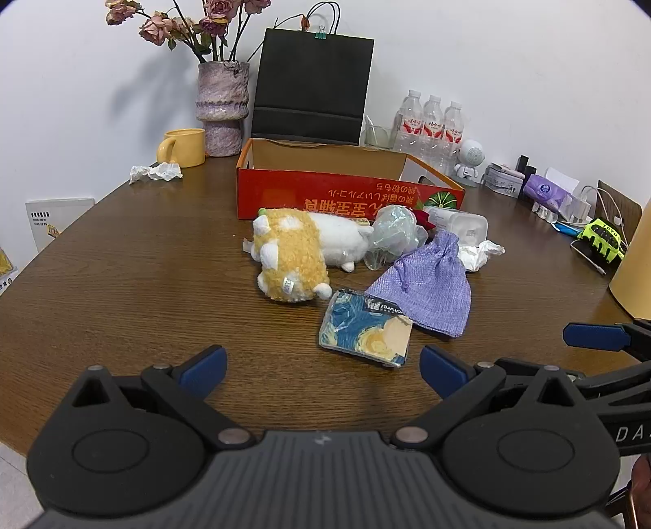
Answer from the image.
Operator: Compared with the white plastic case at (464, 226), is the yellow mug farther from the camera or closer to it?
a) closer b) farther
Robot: b)
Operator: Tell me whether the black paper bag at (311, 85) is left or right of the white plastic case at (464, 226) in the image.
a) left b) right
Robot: a)
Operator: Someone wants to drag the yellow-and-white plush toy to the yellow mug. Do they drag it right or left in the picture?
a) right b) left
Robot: b)
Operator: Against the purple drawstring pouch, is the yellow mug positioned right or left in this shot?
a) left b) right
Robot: a)
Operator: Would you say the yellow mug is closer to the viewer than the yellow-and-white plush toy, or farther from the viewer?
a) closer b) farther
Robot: b)
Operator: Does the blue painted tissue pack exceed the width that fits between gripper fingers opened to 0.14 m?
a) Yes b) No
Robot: b)
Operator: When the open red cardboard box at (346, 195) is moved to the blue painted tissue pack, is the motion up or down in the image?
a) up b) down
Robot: b)
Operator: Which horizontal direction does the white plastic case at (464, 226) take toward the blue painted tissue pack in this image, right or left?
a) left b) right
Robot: a)
